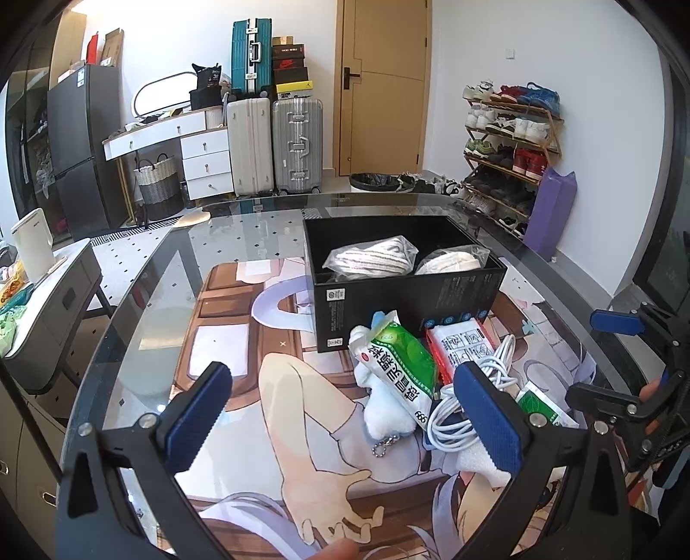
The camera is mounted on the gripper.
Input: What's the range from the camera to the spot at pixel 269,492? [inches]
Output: 5.0 in.
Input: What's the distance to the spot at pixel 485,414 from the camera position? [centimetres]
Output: 7.8 cm.
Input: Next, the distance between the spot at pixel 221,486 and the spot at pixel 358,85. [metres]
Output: 2.536 m.
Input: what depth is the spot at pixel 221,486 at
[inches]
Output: 4.9 in.
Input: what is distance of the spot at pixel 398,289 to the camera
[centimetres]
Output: 19.8 cm.
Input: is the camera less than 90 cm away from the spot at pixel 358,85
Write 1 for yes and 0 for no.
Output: 0
